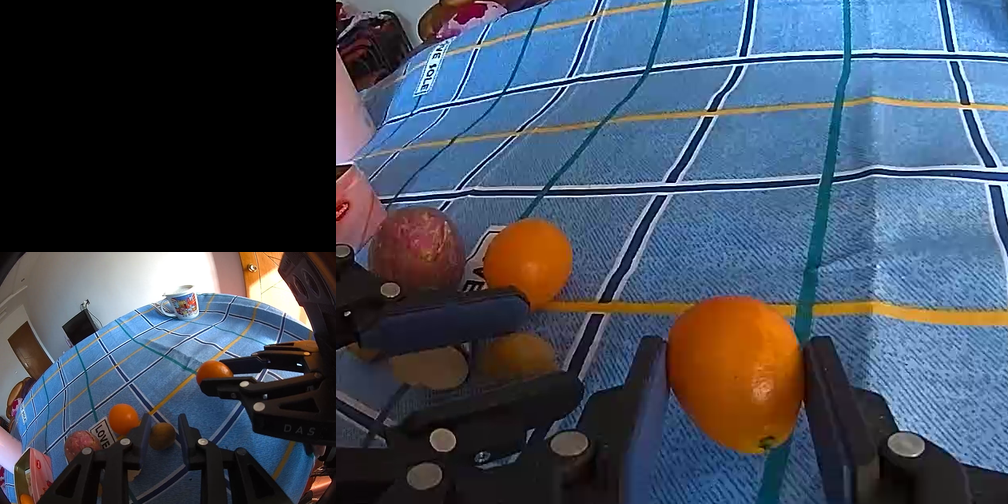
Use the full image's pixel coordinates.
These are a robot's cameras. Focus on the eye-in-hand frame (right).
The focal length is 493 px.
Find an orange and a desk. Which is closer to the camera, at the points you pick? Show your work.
Orange: at (736, 373), depth: about 10.5 cm
Desk: at (966, 193), depth: about 19.2 cm
Comparison: 10.5 < 19.2
Closer to the camera: orange
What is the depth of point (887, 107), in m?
0.26
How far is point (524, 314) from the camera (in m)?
0.15
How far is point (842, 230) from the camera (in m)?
0.19
